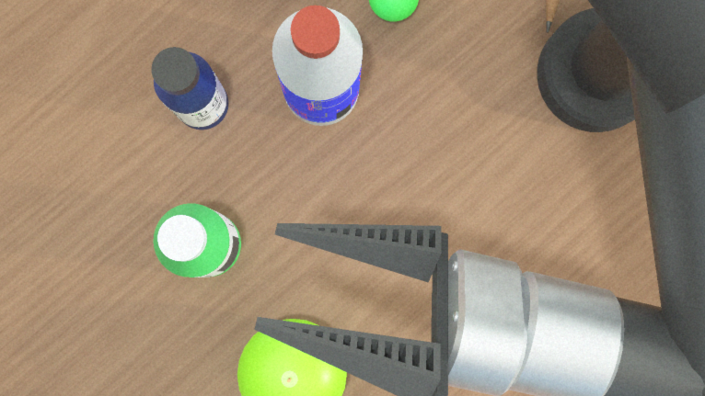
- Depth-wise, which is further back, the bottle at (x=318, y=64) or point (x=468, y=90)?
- Point (x=468, y=90).
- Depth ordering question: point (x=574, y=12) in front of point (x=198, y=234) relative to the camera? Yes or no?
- No.
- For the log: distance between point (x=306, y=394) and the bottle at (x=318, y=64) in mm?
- 231 mm.
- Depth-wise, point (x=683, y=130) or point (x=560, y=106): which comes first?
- Point (x=683, y=130).
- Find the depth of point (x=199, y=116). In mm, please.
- 668 mm.
